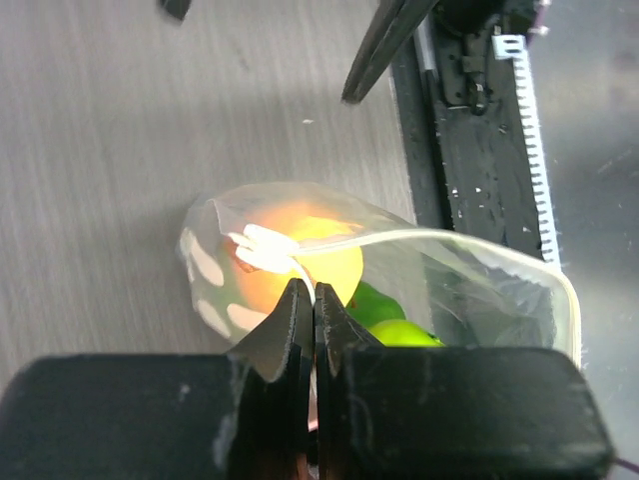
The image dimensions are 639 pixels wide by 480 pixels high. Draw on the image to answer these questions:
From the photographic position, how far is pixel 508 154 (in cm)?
42.9

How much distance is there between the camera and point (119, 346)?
339 millimetres

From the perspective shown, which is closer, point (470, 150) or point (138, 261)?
point (138, 261)

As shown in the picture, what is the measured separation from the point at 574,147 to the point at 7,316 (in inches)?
23.48

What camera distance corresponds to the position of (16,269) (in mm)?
322

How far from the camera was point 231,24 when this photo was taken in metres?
0.365

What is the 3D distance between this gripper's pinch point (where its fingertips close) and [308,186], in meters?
0.226

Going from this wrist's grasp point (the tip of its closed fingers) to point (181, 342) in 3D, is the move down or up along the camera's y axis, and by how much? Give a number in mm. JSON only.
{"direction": "down", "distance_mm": 72}

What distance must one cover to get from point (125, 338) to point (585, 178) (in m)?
0.521

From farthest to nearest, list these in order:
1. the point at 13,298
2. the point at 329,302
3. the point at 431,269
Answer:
the point at 431,269, the point at 13,298, the point at 329,302

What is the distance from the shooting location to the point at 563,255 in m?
0.446

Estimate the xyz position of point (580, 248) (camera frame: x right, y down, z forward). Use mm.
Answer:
(303, 7, 452)

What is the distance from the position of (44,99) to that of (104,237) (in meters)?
0.126

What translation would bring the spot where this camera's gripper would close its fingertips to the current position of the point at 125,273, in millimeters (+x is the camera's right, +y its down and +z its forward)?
(-167, 9, 192)

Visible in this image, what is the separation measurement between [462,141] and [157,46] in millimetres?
315

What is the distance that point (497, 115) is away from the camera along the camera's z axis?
16.80 inches

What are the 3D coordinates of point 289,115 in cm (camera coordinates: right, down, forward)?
(-3.0, -12.2, 37.6)

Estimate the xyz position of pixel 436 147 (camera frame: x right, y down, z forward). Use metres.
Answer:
(0.125, -0.101, 0.419)

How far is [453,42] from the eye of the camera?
412 millimetres

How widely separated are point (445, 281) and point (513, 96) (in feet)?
0.721

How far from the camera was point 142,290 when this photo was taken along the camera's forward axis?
1.130 feet

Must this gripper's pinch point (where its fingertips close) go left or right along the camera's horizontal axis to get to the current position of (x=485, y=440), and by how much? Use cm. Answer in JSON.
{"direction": "right", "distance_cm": 1.6}

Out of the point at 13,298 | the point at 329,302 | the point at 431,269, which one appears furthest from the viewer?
the point at 431,269

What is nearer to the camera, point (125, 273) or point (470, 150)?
point (125, 273)

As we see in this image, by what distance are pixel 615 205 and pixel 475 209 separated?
0.631 ft

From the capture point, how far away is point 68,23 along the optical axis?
333 millimetres

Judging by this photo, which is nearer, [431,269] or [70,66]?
[70,66]
